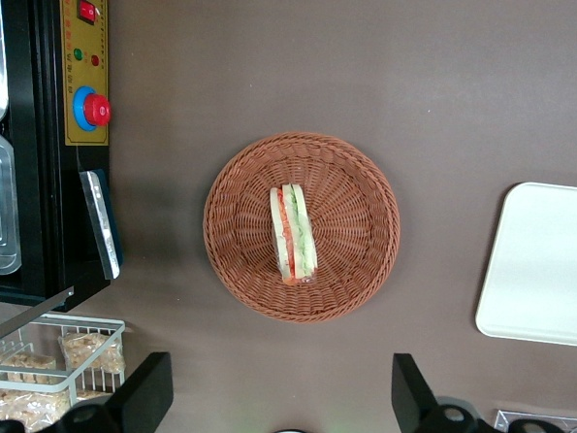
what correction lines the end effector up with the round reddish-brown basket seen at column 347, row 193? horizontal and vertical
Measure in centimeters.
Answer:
6.8 cm to the right; 5.0 cm up
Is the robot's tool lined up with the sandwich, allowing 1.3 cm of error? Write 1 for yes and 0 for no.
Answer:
0
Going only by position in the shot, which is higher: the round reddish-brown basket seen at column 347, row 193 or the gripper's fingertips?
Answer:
the round reddish-brown basket seen at column 347, row 193
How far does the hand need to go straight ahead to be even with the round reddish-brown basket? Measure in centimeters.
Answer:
43.0 cm
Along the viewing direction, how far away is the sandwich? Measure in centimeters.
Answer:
51.3 cm
